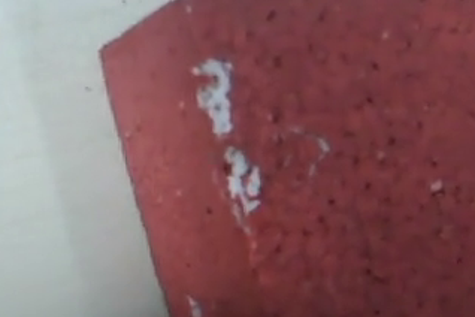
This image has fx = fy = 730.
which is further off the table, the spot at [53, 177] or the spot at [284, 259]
the spot at [284, 259]

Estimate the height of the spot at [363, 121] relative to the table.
5.0 cm

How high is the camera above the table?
15.6 cm

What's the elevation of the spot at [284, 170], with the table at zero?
5.0 cm

